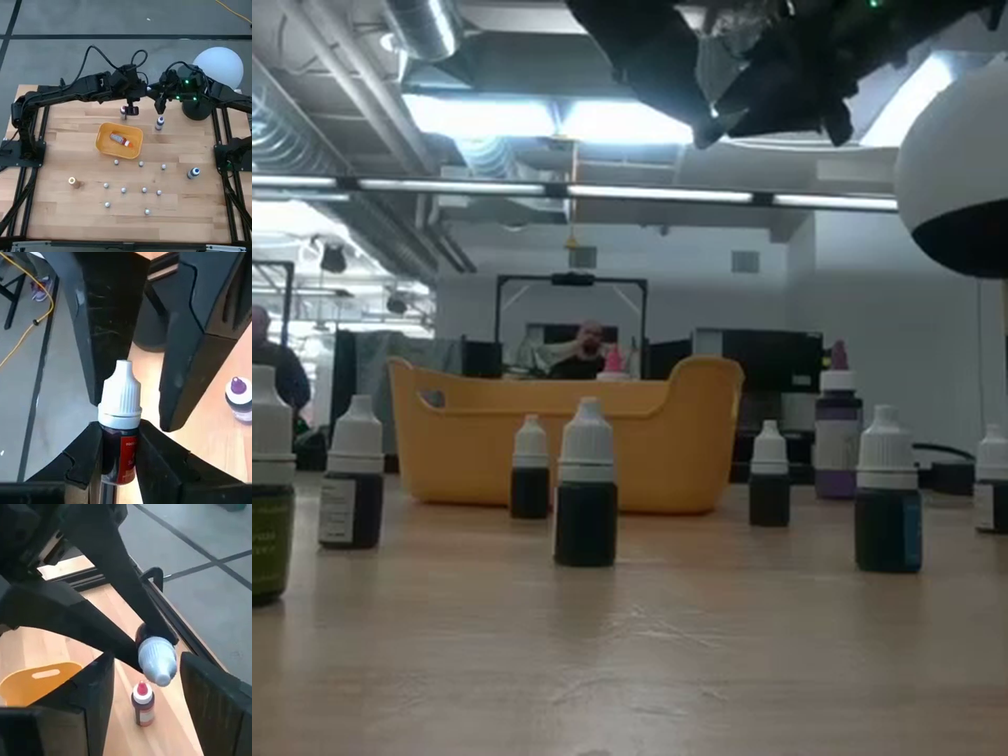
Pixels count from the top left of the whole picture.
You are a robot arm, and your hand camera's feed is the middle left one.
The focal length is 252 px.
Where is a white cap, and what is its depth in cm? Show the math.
Location: (121, 393)
Edges: (119, 360), (119, 429)
Apparent span = 429 − 360 = 69 px
Physical span ≈ 2.9 cm
Distance = focal length × physical span / apparent span = 252 × 2.9 / 69 = 10.6 cm
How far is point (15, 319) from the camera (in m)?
2.730
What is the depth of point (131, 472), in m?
0.112
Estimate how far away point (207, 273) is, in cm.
7.0
